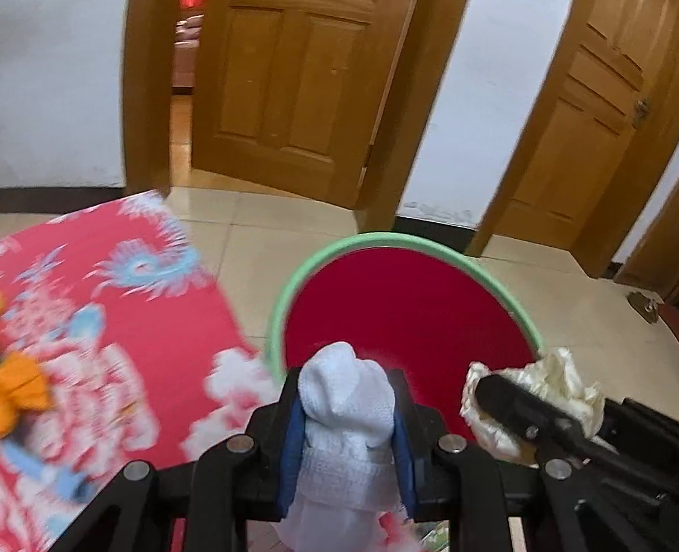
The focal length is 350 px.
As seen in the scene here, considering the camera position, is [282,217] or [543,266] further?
[543,266]

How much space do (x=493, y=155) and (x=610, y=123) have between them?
839 millimetres

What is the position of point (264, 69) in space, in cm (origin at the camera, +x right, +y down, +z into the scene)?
(-29.2, -79.6, 116.6)

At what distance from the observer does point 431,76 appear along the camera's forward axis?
0.916m

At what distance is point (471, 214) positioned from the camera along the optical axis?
1292mm

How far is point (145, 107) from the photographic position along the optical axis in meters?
0.894

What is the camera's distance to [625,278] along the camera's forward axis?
160.8 cm

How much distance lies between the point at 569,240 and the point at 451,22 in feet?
4.708

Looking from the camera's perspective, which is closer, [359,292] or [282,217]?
[359,292]

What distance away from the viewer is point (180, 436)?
157mm

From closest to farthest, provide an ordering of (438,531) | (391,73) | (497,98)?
(438,531) → (497,98) → (391,73)

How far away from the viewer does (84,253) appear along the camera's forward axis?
9.29 inches

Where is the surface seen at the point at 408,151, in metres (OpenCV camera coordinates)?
(0.221, -0.408, 1.082)

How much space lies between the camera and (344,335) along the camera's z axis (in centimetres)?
40.8

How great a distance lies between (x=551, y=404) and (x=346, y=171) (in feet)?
4.387

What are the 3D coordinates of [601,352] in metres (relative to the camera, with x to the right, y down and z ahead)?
(1.088, 0.311, 1.137)

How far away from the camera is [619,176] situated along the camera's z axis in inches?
54.20

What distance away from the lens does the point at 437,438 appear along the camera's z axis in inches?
3.12

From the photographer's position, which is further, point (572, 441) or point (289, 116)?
point (289, 116)

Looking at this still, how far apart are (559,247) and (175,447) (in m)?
2.080

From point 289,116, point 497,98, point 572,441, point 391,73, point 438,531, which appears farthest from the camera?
point 289,116

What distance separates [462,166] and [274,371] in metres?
1.124

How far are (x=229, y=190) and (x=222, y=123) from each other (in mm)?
294
